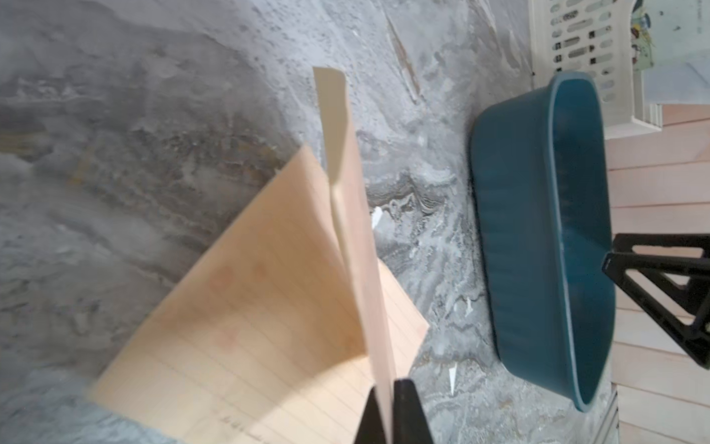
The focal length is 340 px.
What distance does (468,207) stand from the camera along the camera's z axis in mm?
249

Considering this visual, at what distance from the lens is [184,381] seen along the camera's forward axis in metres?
0.13

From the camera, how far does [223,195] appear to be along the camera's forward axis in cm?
13.4

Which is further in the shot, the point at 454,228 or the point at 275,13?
the point at 454,228

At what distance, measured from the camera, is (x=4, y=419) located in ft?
0.33

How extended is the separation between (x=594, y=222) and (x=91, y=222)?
0.37 m

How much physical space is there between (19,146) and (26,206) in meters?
0.01

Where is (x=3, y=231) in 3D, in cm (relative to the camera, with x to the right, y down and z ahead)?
(-9.1, 0.2, 9.9)

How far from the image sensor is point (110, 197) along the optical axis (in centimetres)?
11.3

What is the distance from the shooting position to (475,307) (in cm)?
25.6

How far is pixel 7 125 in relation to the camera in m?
0.10

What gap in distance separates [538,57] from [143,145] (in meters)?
0.37

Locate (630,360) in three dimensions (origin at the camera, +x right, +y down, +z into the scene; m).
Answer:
(0.524, 0.245, 0.590)

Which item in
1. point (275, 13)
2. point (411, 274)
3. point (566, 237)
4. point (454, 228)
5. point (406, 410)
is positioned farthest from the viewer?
point (566, 237)

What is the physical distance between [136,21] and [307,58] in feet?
0.21

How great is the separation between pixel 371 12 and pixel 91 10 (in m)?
0.13

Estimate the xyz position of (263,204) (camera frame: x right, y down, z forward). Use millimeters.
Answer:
(-36, -7, 143)

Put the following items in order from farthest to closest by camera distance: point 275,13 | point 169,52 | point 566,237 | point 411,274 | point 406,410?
1. point 566,237
2. point 411,274
3. point 275,13
4. point 169,52
5. point 406,410

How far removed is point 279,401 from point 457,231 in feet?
0.51

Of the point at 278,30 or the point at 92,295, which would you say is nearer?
the point at 92,295

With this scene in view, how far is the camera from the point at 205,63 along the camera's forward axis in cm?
13.0

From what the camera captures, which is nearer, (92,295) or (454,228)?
(92,295)

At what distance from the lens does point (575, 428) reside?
1.406ft
